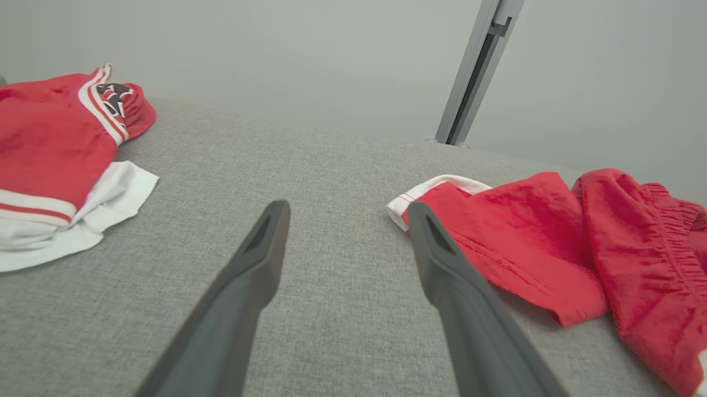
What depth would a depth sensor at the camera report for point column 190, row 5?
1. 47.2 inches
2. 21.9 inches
2
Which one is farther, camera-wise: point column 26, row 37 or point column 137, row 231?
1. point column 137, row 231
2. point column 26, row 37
2
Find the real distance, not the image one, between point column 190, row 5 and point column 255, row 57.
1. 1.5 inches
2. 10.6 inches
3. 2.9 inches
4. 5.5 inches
4
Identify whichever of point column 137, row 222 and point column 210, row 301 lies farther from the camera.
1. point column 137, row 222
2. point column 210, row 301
1
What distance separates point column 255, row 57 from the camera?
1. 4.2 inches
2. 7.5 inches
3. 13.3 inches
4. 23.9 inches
4
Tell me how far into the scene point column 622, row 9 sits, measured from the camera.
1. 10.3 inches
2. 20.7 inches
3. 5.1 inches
2
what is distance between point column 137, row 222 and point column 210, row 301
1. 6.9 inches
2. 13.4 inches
1
